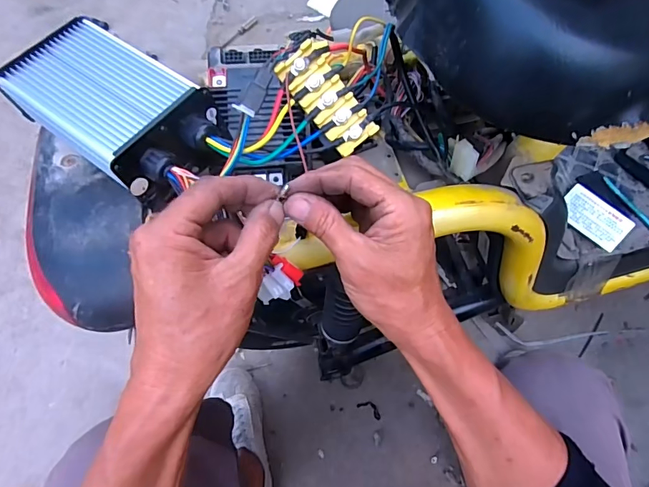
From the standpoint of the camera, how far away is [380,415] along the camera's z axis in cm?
81.5

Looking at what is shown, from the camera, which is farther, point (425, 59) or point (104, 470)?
point (425, 59)

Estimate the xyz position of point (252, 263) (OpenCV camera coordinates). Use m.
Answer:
(-0.043, 0.012, 0.264)

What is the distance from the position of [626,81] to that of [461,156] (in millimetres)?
140

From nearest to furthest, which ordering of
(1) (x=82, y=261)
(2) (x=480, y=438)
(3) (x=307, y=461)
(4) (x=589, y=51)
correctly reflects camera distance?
(4) (x=589, y=51) → (2) (x=480, y=438) → (1) (x=82, y=261) → (3) (x=307, y=461)

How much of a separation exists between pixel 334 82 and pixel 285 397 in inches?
27.12

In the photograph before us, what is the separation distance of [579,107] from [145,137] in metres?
0.30

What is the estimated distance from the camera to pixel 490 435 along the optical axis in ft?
0.91

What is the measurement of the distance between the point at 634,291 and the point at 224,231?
0.90 meters

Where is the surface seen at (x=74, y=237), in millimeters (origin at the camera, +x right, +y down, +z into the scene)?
(-190, -5, 348)

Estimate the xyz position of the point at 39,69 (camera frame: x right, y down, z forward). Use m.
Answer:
(-0.237, -0.146, 0.384)

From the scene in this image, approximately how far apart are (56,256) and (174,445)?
6.74 inches

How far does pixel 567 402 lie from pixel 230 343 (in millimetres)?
272

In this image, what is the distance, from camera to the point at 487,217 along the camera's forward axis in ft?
1.20

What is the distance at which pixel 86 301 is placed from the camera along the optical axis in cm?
33.3

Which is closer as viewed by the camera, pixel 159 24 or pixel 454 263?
pixel 454 263

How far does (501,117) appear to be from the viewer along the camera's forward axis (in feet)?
0.88

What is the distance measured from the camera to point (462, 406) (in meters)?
0.28

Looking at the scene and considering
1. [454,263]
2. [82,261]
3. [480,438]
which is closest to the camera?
[480,438]

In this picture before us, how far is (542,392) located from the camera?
1.119 ft

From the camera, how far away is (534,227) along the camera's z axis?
0.42 meters

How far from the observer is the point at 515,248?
0.45m

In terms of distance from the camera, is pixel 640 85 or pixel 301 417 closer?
pixel 640 85
